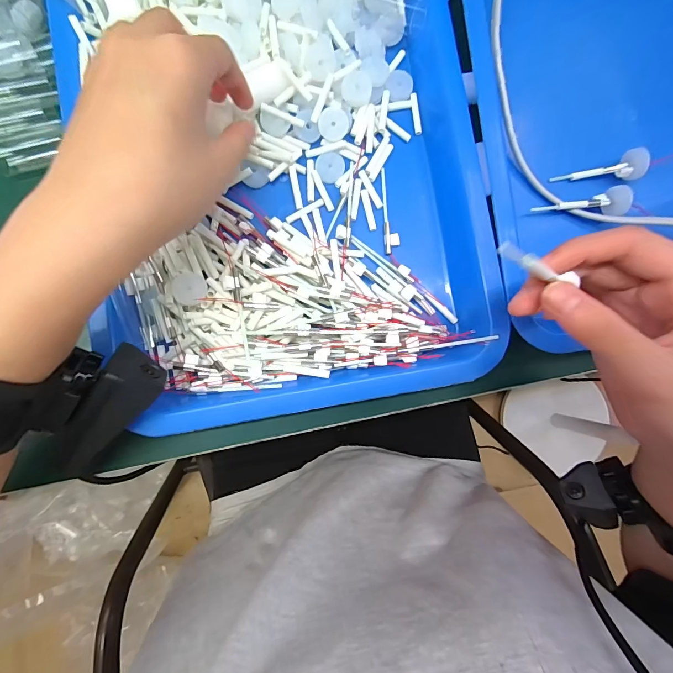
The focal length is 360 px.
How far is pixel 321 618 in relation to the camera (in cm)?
24.0

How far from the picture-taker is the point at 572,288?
0.527 ft

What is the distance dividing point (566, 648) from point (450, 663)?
6.4cm

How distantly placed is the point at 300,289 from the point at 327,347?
0.043 metres

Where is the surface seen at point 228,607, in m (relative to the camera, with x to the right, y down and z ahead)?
(-0.081, 0.204, 0.270)

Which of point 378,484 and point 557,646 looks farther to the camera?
point 378,484

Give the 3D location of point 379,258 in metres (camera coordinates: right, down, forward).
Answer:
(0.031, -0.056, 0.259)

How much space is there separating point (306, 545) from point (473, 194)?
0.298 m

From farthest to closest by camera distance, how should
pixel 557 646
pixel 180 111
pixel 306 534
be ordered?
pixel 306 534, pixel 557 646, pixel 180 111

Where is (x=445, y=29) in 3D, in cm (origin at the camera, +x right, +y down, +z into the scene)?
(7.6, -21.3, 24.9)

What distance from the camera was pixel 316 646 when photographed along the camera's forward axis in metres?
0.217

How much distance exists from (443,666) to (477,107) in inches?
13.11

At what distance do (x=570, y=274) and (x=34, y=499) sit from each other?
3.095ft

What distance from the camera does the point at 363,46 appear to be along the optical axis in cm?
25.6

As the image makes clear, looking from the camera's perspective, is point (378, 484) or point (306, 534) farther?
point (378, 484)

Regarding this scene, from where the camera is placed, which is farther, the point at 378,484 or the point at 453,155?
the point at 378,484

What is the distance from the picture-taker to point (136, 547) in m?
0.451

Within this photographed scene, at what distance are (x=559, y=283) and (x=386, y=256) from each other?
0.124 m

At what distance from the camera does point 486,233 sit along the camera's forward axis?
0.794ft

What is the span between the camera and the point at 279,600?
9.85 inches

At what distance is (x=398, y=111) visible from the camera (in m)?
0.269

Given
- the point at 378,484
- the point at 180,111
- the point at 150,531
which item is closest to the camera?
the point at 180,111

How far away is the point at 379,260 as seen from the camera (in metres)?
0.259
